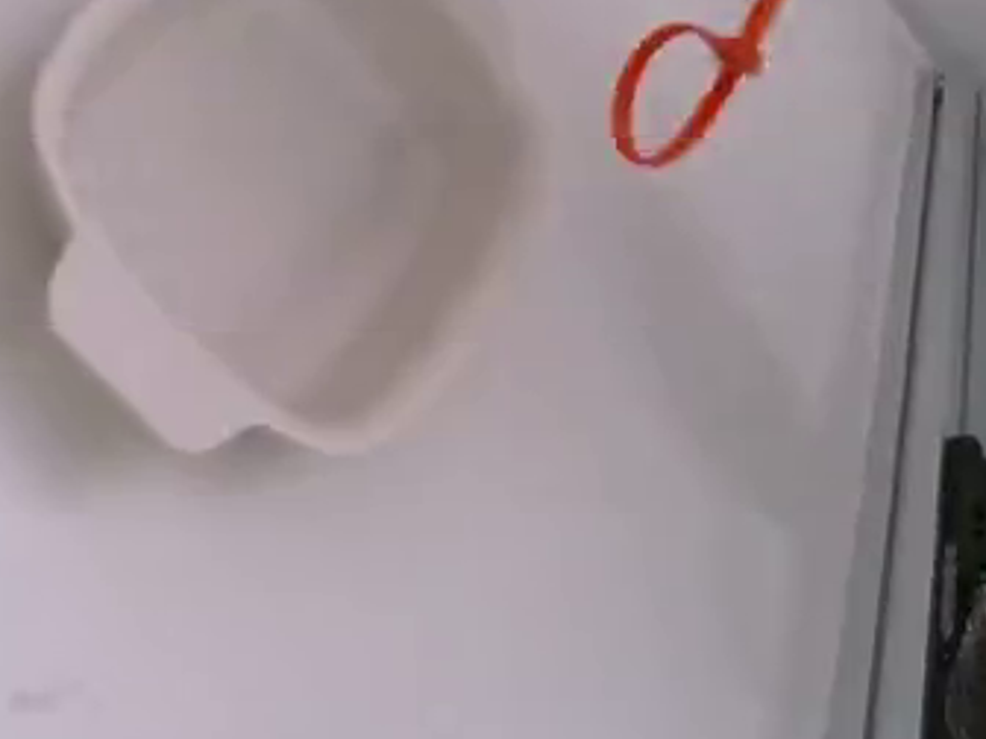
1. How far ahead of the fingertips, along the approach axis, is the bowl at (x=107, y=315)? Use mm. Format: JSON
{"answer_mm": 166}
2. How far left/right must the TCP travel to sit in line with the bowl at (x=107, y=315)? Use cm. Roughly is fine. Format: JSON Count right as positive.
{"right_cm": -7}
